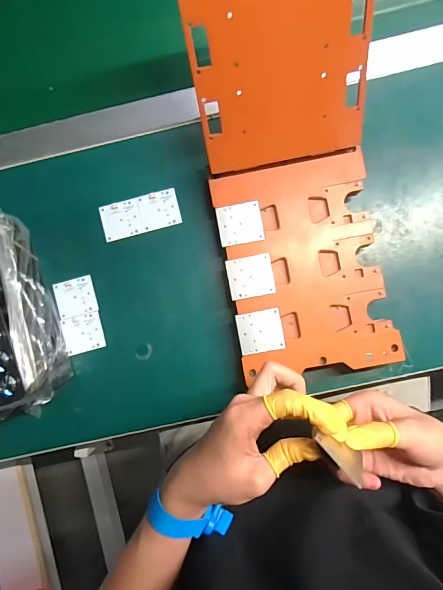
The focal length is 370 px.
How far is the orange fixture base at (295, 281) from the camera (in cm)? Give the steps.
Edges: (282, 164), (325, 366)
Actual size ≈ 23.5 cm
Apparent size = sqrt((325 - 282)^2 + (366 - 164)^2) = 207 px
Depth = focal length * actual size / apparent size = 370 * 23.5 / 207 = 42.0 cm
